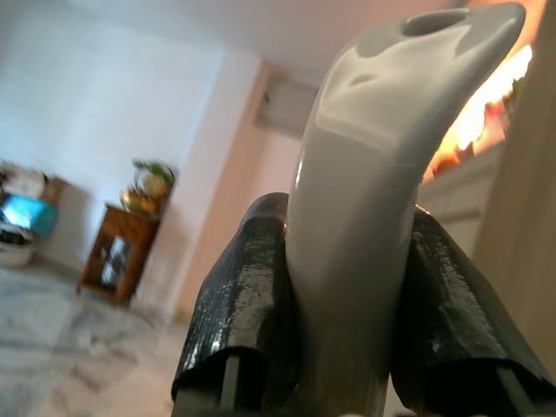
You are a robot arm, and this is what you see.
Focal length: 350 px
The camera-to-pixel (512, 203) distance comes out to 822 millimetres.
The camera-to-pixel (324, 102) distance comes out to 62 millimetres.
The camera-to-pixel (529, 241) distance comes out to 790 millimetres.
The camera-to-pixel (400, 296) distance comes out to 60 millimetres.
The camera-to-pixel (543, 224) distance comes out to 793 millimetres.
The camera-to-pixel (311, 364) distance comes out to 64 millimetres.
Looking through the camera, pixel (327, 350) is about 62 millimetres away.
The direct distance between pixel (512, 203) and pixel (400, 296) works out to 929 millimetres.
